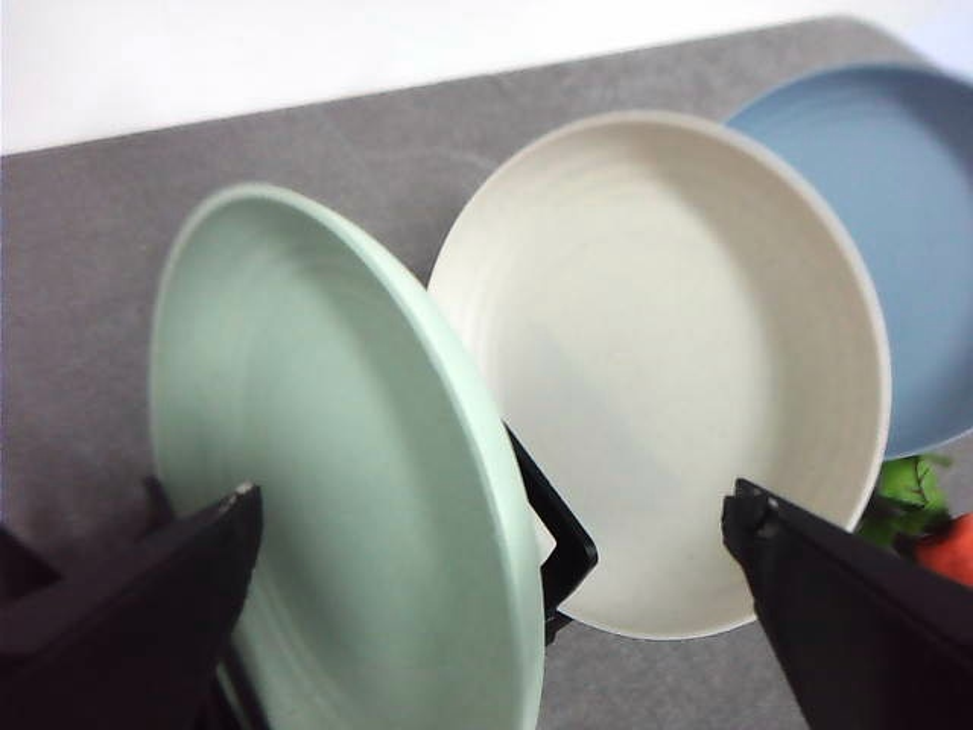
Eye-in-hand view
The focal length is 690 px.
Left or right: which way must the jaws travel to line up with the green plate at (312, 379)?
left
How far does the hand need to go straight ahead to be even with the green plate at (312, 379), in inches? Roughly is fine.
4
